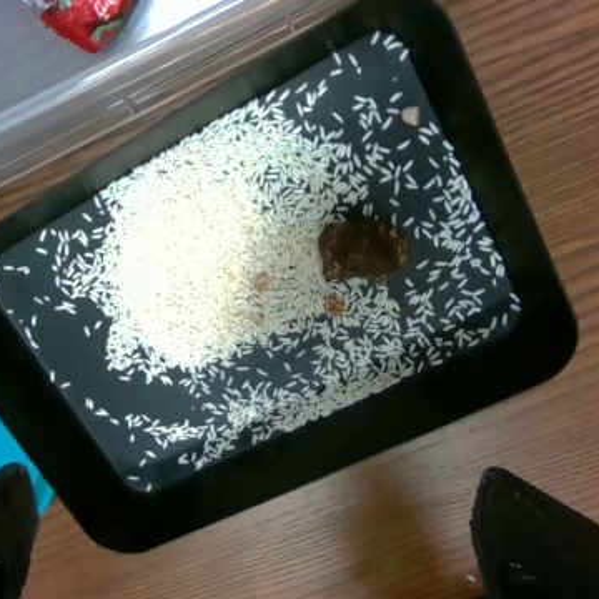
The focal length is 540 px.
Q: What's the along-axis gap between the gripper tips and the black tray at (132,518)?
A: 6 in
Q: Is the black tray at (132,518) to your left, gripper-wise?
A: yes
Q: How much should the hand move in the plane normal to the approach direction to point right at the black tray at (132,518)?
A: 3 in to the left, 7 in down
